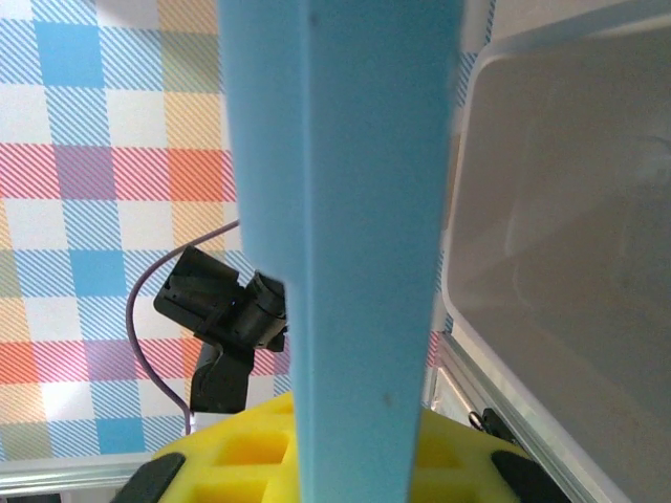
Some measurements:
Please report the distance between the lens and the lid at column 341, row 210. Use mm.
roughly 43 millimeters
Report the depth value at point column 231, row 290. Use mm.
roughly 400 millimeters
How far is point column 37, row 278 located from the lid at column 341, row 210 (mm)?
roughly 836 millimeters
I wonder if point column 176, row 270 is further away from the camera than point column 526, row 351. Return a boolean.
true
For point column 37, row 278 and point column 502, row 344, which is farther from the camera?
point column 37, row 278
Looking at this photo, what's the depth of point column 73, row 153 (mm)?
roughly 651 millimeters
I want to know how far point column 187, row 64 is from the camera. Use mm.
roughly 634 millimeters
